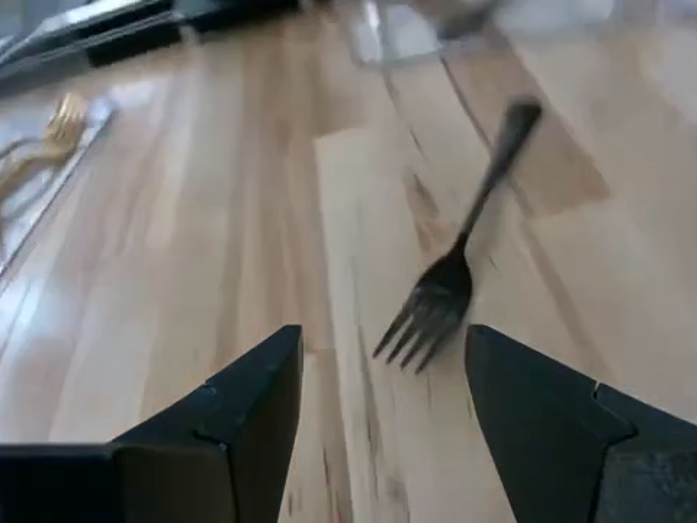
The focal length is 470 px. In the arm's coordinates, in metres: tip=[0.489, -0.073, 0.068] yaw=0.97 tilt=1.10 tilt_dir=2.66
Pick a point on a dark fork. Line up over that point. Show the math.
Dark fork: at (453, 272)
Going straight down, the gripper lands at: (426, 456)
Error right in the image: about 0.021 m
Error up in the image: about 0.075 m
Image right, in the arm's axes = (cos(yaw), sin(yaw)) = (cos(0.97), sin(0.97)) = (0.565, 0.825)
Image up, in the arm's axes = (-sin(yaw), cos(yaw)) = (-0.825, 0.565)
Move = error right * image right + error up * image up = 0.021 * (0.565, 0.825) + 0.075 * (-0.825, 0.565) = (-0.050, 0.060) m
Target = tip + move = (0.489, -0.073) + (-0.050, 0.060) = (0.439, -0.013) m
Distance to move = sqrt((-0.050)^2 + 0.060^2) = 0.078 m
Lined up before the move (within 0.02 m)? 0.078 >= 0.02, so no
